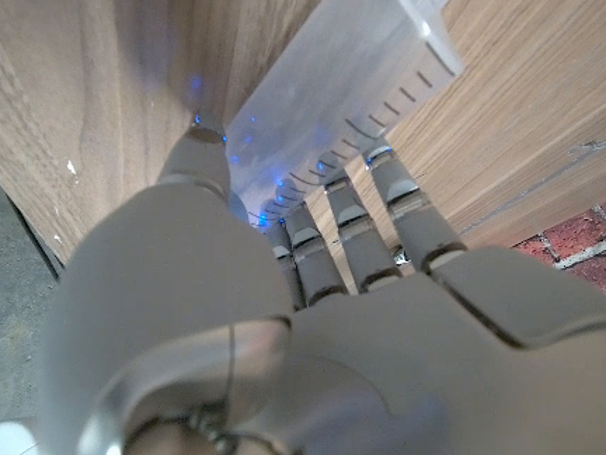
Please report the distance between the lens and point <111, 56>. -> 110 millimetres, roughly.
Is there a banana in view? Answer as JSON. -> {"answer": "no"}
how far is it point <111, 56> to the point at <342, 99> -> Roughly 85 millimetres.
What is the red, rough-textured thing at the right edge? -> It looks like red brickwork with pale mortar.
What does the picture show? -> A grey robotic hand reaches around a translucent plastic object with dark markings along its edge, against a wood-grain surface.
What distance is the point at <342, 99> from the camera at? -> Roughly 98 millimetres from the viewpoint.
